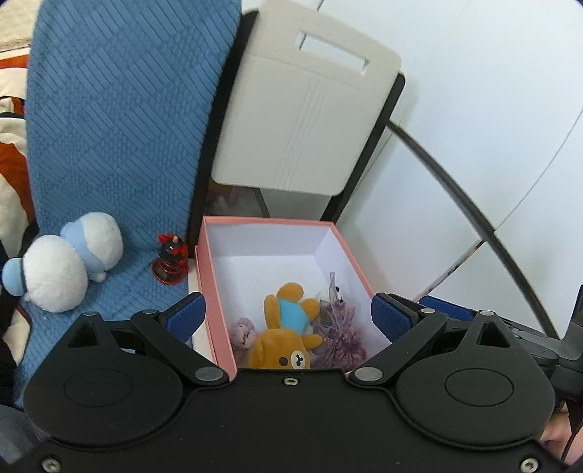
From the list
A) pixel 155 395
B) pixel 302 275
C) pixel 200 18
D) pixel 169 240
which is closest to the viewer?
pixel 155 395

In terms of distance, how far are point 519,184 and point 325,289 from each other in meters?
0.47

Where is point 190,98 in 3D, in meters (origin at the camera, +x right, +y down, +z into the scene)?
(-0.163, -0.223, 0.362)

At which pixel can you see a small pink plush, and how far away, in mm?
[243,329], 436 mm

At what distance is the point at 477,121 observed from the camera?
40.2 centimetres

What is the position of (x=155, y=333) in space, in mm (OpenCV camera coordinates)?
(-46, 31, 79)

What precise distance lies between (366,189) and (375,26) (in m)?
0.50

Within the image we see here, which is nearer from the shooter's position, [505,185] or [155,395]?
[155,395]

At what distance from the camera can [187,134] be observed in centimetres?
39.8

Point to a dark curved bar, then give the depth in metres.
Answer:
(474, 218), 0.430 metres

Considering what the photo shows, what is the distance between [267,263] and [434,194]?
1.278ft

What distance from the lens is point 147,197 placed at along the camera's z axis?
1.482 feet

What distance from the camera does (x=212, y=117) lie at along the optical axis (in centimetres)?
39.7

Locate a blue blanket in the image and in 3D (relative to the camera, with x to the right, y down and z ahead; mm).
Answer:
(116,138), at (-293, -169, 355)

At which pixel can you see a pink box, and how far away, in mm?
(214, 291), 409 mm

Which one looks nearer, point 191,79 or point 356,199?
point 191,79

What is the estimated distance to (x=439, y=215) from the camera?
494 millimetres

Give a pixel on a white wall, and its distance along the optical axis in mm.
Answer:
[474,146], 417 mm

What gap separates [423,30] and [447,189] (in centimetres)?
41.0

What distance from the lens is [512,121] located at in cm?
33.8

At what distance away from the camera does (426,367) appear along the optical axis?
0.06 metres

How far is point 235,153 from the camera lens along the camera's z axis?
1.539ft

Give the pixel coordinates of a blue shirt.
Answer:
(287, 323)
